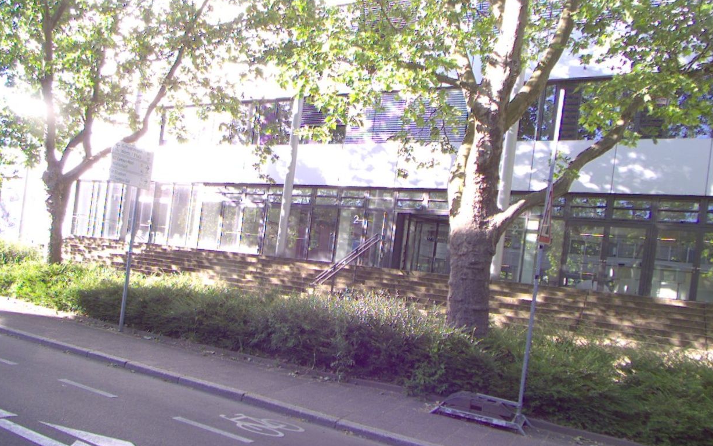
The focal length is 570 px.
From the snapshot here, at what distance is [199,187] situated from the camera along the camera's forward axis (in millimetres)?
33747

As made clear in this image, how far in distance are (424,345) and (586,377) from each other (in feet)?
7.03

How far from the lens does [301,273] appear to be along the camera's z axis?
18.4m

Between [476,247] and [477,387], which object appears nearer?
[477,387]

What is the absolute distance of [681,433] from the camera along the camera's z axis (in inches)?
273

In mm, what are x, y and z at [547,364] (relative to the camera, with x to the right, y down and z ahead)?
(2626, 1898, 8136)

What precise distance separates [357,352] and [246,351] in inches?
86.5

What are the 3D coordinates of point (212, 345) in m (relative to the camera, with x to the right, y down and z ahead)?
(-2.62, 2.14, 10.07)

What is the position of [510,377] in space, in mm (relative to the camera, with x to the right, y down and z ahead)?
(2090, 2032, 7928)

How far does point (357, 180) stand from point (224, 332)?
14316mm

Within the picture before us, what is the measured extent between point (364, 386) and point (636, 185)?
14.4 m

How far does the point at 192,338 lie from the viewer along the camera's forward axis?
1022 cm

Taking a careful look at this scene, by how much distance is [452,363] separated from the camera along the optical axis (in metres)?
8.16

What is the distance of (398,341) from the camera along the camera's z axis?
27.9 feet

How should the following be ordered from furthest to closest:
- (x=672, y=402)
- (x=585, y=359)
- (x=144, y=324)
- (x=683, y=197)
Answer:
(x=683, y=197) → (x=144, y=324) → (x=585, y=359) → (x=672, y=402)

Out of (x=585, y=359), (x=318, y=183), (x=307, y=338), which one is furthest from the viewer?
(x=318, y=183)

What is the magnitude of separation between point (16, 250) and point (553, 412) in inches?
557

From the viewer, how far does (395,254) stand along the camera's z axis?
2297cm

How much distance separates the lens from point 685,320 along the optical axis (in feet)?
45.5

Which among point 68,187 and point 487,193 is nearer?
point 487,193

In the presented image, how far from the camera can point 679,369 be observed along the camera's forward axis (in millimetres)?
8149

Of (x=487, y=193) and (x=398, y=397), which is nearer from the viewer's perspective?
(x=398, y=397)

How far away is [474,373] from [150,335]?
6.19 meters
